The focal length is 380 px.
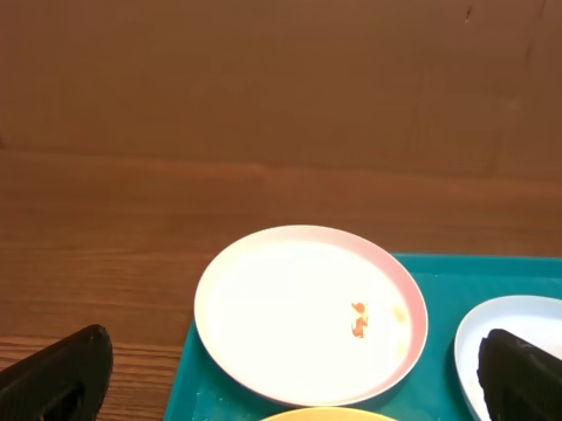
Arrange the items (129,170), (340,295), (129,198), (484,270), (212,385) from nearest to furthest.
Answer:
(212,385), (340,295), (484,270), (129,198), (129,170)

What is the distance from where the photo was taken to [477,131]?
22.85 inches

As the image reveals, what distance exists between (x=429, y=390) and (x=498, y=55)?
0.483 m

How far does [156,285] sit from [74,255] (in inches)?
4.11

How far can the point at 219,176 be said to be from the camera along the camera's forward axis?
572mm

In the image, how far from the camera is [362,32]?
52.4 centimetres

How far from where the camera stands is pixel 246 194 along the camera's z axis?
1.716 ft

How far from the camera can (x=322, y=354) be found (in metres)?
0.289

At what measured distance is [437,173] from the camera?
0.611m

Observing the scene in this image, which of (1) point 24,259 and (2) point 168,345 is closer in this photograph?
(2) point 168,345

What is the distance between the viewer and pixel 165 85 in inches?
22.60

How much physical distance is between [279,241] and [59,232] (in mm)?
255

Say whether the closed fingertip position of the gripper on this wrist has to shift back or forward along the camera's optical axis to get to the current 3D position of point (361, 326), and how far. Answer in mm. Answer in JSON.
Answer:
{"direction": "forward", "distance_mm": 215}

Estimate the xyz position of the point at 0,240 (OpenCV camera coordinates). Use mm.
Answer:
(-300, 32, 416)

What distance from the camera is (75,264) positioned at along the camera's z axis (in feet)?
1.261

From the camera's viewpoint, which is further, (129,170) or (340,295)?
(129,170)

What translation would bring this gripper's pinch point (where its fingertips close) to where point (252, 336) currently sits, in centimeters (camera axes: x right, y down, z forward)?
(-2.6, 6.5, 20.6)

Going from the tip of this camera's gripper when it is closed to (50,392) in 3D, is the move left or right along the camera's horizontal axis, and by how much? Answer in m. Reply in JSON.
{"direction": "left", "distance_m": 0.047}

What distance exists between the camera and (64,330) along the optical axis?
31.2cm

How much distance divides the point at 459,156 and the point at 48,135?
662mm

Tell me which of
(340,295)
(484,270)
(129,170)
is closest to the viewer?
(340,295)

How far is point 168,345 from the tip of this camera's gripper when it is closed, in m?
0.238

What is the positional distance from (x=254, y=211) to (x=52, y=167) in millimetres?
326

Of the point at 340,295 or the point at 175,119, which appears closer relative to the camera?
the point at 340,295

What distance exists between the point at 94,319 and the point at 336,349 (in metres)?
0.202

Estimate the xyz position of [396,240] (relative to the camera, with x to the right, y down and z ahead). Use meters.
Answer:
(0.135, 0.035, 0.439)

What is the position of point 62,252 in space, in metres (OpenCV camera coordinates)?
(-0.227, 0.043, 0.403)
